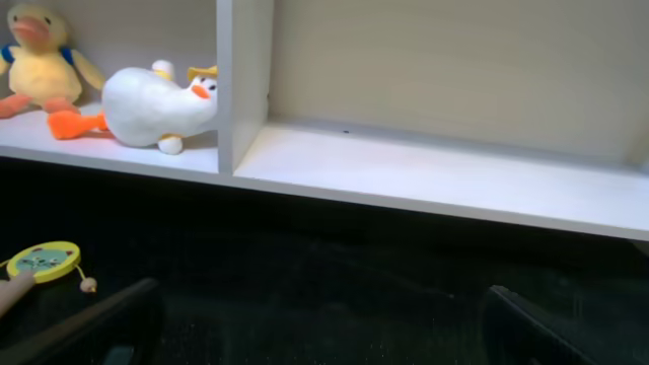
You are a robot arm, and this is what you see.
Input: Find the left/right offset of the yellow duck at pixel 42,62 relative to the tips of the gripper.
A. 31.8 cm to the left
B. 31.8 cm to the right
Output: A.
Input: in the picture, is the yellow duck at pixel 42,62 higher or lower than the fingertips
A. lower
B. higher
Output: B.
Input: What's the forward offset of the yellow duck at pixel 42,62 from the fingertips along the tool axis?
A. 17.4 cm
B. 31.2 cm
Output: B.
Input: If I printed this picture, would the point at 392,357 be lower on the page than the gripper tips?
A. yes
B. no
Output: A.
